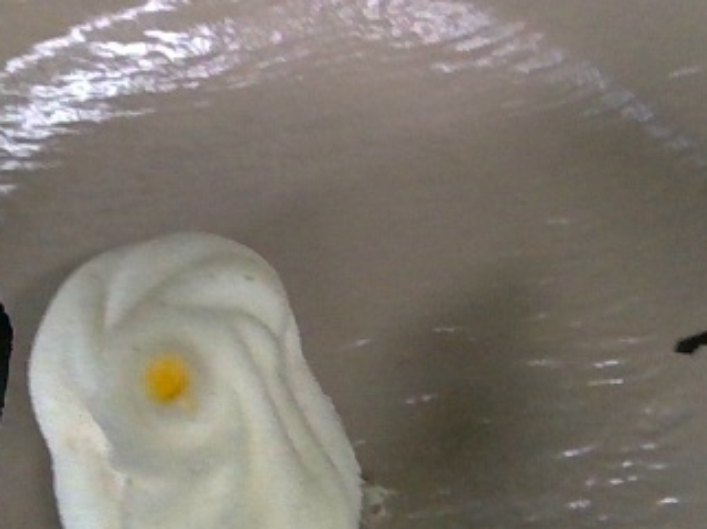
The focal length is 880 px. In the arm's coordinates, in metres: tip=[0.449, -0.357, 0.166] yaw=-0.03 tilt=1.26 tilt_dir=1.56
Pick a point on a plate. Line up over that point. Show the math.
Plate: pixel (514, 126)
Spot straight below the gripper: (355, 423)
Error right in the image ≈ 0.033 m
Error up in the image ≈ 0.061 m
Image right, in the arm's axes = (cos(yaw), sin(yaw)) = (cos(-0.03), sin(-0.03)) = (1.000, -0.030)
Image up, in the arm's axes = (-sin(yaw), cos(yaw)) = (0.030, 1.000)
Move = error right · image right + error up · image up = 0.033 · (1.000, -0.030) + 0.061 · (0.030, 1.000) = (0.035, 0.060) m
Goal = tip + move = (0.449, -0.357) + (0.035, 0.060) = (0.484, -0.297) m
Length of the move = √(0.035² + 0.060²) = 0.069 m
Lined up to begin with (within 0.02 m)? 0.069 ≥ 0.02, so no
